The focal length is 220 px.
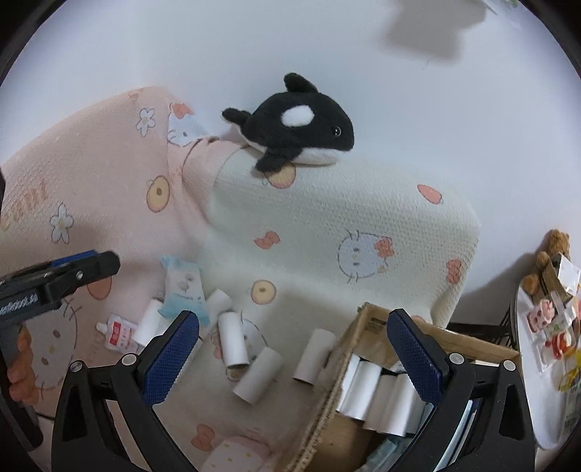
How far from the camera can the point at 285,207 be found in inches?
13.14

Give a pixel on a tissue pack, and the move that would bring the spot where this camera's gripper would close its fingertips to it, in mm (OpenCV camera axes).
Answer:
(184, 289), offset (-182, 39, 205)

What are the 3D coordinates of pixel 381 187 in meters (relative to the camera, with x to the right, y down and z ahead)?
(0.139, -0.088, 0.323)

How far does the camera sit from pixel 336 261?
410 mm

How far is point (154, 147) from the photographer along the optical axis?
0.294 metres

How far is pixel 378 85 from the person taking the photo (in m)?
0.283

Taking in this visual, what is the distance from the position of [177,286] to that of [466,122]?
0.630m

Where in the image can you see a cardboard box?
[348, 341]

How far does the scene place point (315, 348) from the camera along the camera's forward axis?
0.319 metres

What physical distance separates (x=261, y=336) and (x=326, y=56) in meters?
0.472

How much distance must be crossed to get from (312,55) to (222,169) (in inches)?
9.23

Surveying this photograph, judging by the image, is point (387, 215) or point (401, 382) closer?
point (401, 382)

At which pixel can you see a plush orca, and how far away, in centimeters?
(294, 126), 25.8 centimeters

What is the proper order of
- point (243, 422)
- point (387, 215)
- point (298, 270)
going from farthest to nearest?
point (298, 270) → point (387, 215) → point (243, 422)

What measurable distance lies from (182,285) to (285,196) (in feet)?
0.734

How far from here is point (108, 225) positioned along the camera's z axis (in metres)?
0.296

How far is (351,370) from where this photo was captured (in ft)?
0.926

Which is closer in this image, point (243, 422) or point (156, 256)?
point (243, 422)

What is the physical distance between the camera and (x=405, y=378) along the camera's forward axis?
0.813ft

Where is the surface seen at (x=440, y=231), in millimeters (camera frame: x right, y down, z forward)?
(239, -21, 306)
